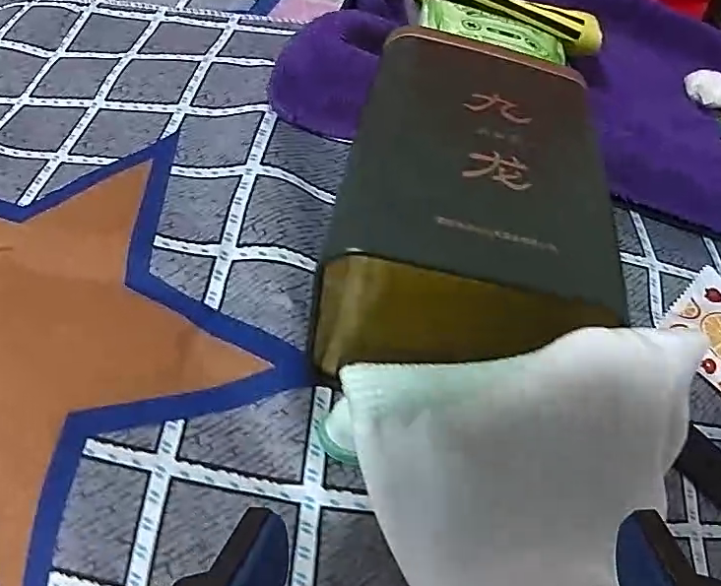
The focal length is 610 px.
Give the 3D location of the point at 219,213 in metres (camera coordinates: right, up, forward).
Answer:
(-0.052, 0.030, 0.216)

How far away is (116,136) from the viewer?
0.24 metres

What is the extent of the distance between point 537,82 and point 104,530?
0.644 ft

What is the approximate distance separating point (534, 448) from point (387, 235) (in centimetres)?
6.0

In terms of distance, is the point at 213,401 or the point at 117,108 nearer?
the point at 213,401

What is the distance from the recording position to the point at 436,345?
6.06 inches

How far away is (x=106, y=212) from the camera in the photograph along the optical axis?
0.692 ft

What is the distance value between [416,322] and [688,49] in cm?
36.6

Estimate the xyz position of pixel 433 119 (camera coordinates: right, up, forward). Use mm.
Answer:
(20, 51, 171)

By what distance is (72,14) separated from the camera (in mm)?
289

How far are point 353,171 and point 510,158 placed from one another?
0.04 metres

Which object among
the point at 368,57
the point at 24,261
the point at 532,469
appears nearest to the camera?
the point at 532,469

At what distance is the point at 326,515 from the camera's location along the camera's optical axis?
0.16 metres

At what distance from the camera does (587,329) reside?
133 mm

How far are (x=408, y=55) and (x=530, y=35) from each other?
11.6 cm

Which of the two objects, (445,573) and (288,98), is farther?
(288,98)

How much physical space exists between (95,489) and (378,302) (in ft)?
0.31

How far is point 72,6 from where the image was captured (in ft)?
0.96

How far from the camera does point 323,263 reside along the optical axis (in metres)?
0.14

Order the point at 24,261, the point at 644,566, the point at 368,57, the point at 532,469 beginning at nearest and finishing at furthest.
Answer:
1. the point at 644,566
2. the point at 532,469
3. the point at 24,261
4. the point at 368,57

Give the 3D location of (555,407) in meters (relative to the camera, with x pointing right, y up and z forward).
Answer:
(0.043, -0.025, 0.127)

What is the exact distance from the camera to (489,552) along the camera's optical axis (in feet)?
0.45

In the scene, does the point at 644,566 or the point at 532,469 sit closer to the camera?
the point at 644,566
